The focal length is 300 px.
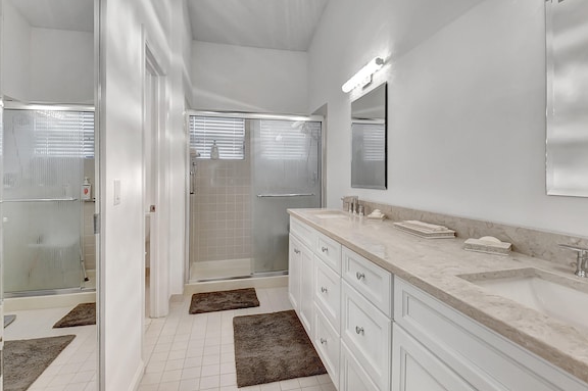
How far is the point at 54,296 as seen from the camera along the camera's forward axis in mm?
966

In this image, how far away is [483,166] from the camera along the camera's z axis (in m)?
1.27

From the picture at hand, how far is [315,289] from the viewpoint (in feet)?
6.30

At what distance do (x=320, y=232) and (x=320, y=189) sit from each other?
175cm

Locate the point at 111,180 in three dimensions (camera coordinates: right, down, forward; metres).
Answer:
(-0.77, -0.07, 1.32)

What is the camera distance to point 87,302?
1.17 metres

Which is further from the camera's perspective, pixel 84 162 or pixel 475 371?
pixel 84 162

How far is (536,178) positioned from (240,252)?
336 centimetres

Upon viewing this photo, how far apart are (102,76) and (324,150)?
2.45 metres

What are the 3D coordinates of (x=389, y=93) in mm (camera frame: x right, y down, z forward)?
(652, -696, 2029)

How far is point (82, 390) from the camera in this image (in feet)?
3.78

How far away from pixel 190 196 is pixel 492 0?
3050 millimetres

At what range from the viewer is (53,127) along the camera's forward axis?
3.05 feet

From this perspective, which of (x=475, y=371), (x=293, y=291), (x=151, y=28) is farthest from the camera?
(x=293, y=291)

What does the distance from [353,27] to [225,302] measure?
2781mm

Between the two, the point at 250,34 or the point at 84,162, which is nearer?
the point at 84,162

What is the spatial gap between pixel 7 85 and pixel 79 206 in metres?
0.48

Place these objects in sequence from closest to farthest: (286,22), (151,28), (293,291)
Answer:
(151,28), (293,291), (286,22)

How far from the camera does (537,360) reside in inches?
20.5

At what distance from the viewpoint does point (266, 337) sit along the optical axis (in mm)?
2299

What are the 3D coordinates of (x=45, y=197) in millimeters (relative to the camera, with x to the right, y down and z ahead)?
(-716, 5, 905)

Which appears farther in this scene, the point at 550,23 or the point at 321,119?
the point at 321,119

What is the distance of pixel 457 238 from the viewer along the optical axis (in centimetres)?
139
